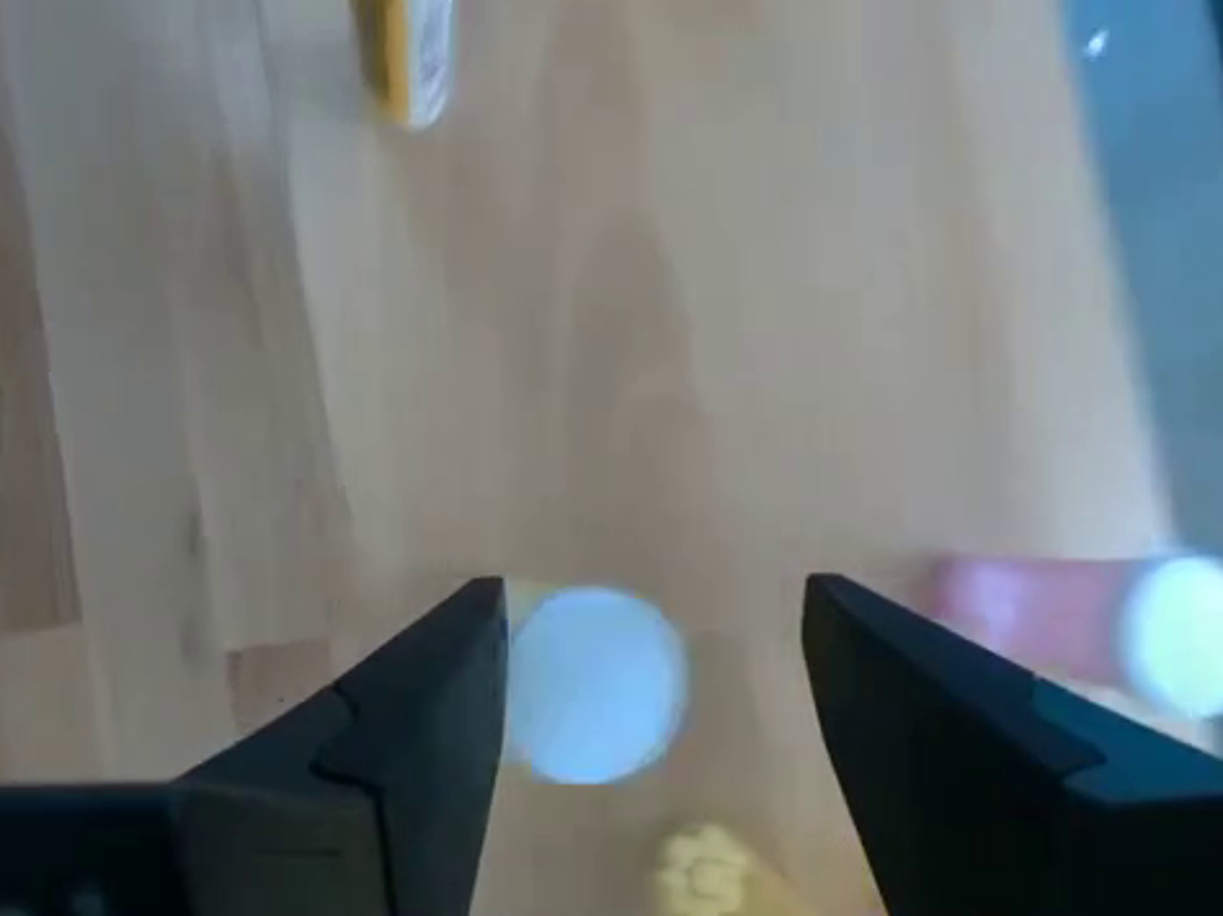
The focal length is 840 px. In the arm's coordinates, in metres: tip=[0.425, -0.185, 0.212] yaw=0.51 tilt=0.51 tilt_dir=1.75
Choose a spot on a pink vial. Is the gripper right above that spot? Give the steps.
Pink vial: pixel (1090, 623)
Where the gripper would land: (577, 593)
Offset right in the picture ≈ 0.080 m
Offset up in the picture ≈ -0.004 m
Picture right, in the arm's axes = (cos(yaw), sin(yaw)) = (cos(0.51), sin(0.51)) = (0.873, 0.488)
Picture up, in the arm's axes = (-sin(yaw), cos(yaw)) = (-0.488, 0.873)
Move = offset right · picture right + offset up · picture up = 0.080 · (0.873, 0.488) + (-0.004) · (-0.488, 0.873) = (0.072, 0.036) m
Target = tip + move = (0.425, -0.185) + (0.072, 0.036) = (0.497, -0.149) m
Length of the move = √(0.072² + 0.036²) = 0.080 m
Lined up (within 0.02 m)? 0.080 ≥ 0.02, so no
